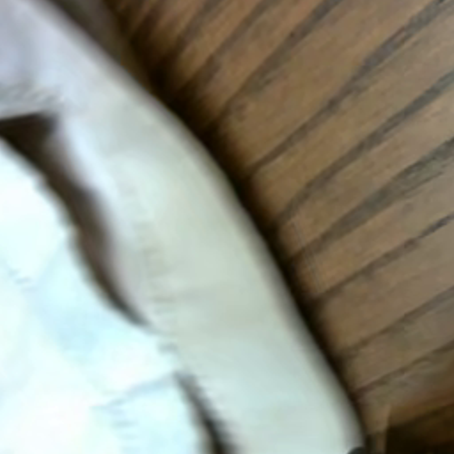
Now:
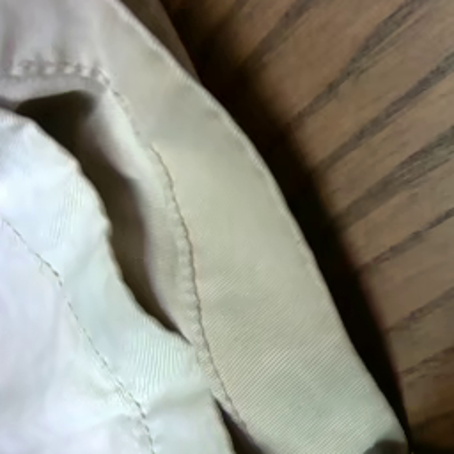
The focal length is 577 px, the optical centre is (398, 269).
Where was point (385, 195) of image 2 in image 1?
[382, 205]
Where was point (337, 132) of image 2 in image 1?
[338, 144]
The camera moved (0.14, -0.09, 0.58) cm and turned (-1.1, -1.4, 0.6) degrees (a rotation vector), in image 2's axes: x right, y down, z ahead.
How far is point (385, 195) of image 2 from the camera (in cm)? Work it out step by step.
Same point in image 1: (382, 205)
Lens distortion: small
Without the rotation = (382, 205) rotated by (1.1, 1.4, -0.6) degrees = (395, 194)
Parallax in x = 395 - 385 = 10 px
Pixels from centre = 395 - 398 = -3 px
Depth = (focal length · move right - pixels from centre · move ahead) / parallax = (577 · 0.14 - (-3) · 0.58) / 10 = (80.78 - (-1.74)) / 10 = 82.52 / 10 = 8.3 cm
